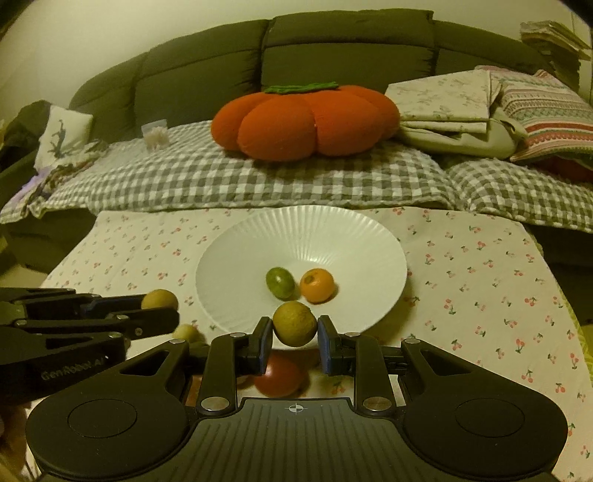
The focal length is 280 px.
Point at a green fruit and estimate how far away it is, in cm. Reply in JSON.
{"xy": [280, 283], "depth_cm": 26.9}
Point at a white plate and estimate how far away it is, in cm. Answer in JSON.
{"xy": [356, 237], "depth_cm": 31.1}
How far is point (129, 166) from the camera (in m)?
0.518
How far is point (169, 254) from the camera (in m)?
0.365
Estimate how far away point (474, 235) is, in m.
0.324
